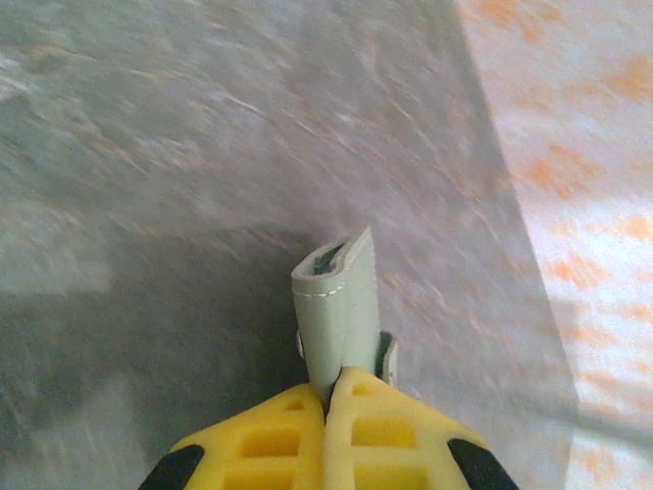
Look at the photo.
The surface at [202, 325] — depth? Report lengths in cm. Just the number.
12.1
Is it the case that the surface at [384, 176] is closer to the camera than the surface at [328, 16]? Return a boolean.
False
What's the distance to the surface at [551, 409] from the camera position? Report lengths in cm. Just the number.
51.3
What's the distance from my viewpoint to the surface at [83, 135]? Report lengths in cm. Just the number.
9.4
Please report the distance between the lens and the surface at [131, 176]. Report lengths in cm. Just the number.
10.3
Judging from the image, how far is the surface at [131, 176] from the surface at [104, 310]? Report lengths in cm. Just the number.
3.5
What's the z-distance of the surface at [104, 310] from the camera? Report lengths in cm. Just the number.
10.0
